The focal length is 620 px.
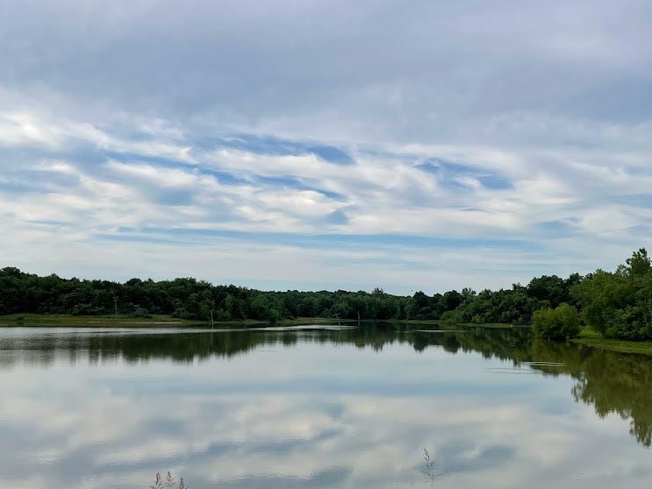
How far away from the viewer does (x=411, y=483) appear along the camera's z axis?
12.9 meters

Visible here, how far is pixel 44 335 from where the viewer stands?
7010cm

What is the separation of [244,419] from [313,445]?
14.4 feet

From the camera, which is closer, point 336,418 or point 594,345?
point 336,418

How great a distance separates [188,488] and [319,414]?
966 centimetres

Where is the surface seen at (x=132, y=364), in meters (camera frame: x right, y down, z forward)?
(-11.52, 7.21, 37.11)

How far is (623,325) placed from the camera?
69.2 meters

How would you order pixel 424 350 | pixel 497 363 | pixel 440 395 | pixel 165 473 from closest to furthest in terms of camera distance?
pixel 165 473, pixel 440 395, pixel 497 363, pixel 424 350

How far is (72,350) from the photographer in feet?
155

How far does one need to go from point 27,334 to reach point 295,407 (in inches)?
2329

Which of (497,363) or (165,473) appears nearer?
(165,473)

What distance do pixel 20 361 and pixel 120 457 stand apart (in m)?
26.3

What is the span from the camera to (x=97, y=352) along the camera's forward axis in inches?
1763

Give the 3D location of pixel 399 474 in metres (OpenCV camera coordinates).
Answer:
(1.62, 5.08, 13.54)

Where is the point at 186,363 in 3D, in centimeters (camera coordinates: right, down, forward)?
(-868, 746, 3868)

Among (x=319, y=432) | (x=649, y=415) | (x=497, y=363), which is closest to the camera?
(x=319, y=432)

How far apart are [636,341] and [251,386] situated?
52.7 m

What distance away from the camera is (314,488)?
40.3ft

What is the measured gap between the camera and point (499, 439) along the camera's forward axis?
689 inches

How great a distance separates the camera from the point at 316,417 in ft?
67.8

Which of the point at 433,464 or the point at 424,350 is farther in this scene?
the point at 424,350

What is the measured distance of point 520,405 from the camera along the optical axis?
2411 centimetres

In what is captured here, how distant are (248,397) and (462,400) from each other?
8.63 m
